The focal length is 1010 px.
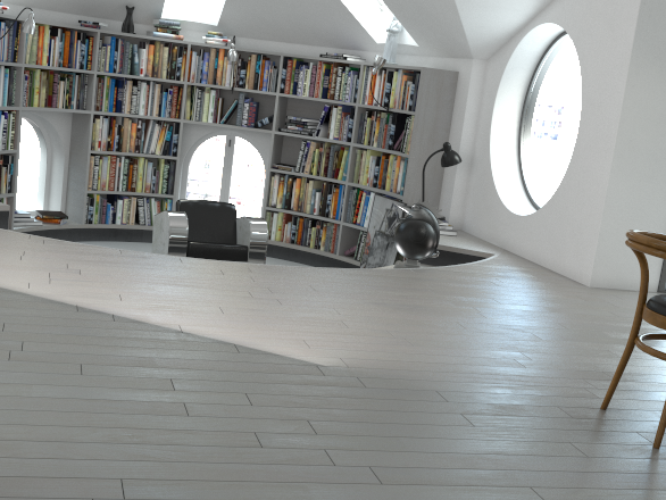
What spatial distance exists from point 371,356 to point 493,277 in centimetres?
255

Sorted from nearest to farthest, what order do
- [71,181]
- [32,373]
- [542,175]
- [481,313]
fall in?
[32,373] → [481,313] → [71,181] → [542,175]

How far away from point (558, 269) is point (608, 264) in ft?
1.56

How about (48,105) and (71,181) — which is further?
(71,181)

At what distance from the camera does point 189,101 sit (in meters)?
10.2

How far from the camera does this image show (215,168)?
114 ft

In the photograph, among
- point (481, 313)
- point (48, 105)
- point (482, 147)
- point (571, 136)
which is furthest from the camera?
point (571, 136)

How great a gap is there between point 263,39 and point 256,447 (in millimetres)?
7821

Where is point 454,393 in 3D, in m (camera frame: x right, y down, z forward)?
(0.47, 0.56, 3.94)

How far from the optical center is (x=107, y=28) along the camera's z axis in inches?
393

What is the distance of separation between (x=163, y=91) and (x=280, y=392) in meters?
6.95

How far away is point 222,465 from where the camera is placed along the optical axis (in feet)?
9.57

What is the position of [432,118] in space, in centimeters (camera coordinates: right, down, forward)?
(88, -116, 898)

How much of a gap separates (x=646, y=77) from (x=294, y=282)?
2.76 m

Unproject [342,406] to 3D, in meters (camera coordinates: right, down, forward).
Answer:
(0.03, 0.56, 3.61)

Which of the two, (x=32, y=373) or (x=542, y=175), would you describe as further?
(x=542, y=175)

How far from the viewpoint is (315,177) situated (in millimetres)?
10043

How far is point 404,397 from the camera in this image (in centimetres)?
381

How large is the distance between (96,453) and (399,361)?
1733mm

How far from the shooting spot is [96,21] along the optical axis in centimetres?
988

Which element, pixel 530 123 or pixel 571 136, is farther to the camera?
pixel 571 136

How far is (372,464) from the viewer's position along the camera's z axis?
3084 mm

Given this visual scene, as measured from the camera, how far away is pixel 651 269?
6930 millimetres
